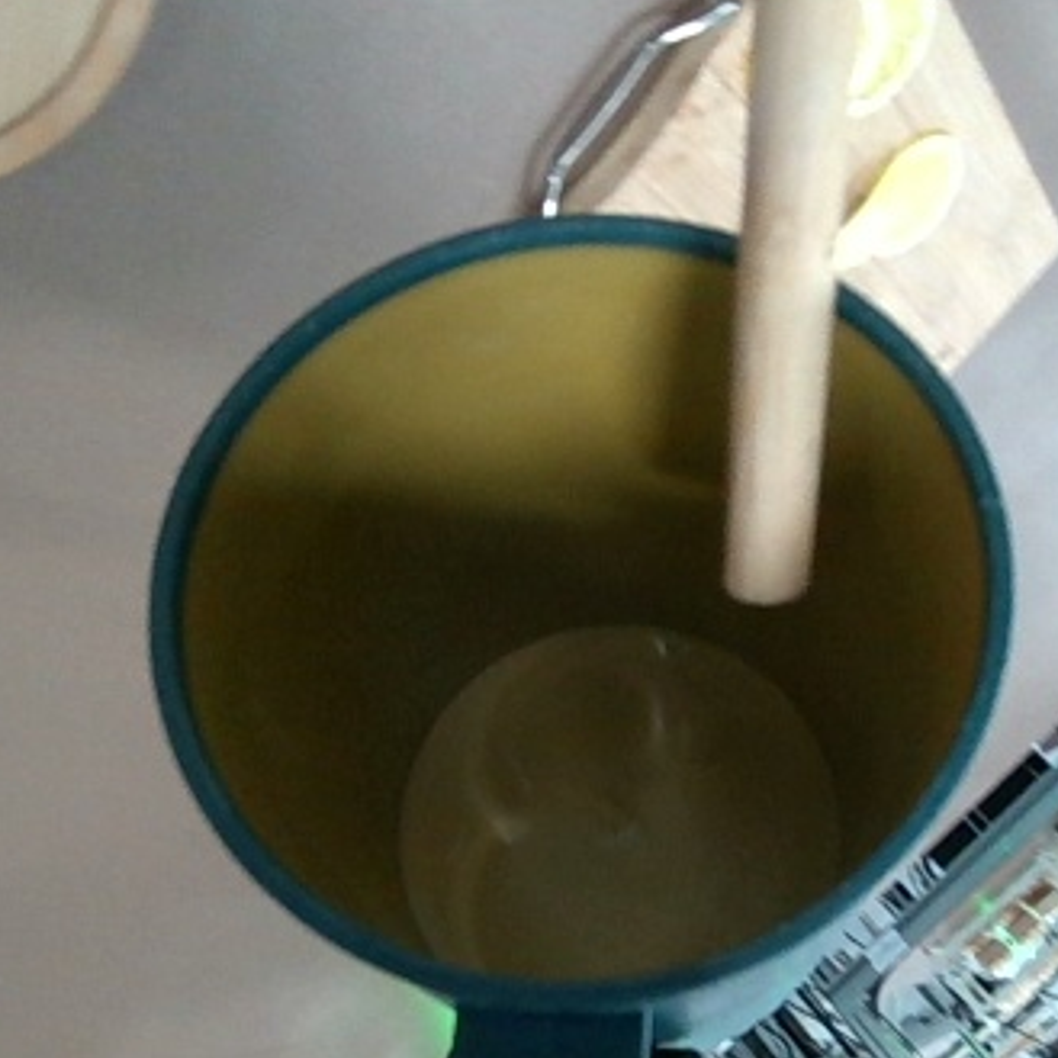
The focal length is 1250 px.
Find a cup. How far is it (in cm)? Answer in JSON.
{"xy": [458, 483], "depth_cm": 15.6}
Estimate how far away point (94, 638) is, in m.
0.473
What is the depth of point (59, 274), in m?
0.361
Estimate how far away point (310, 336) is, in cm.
12.4
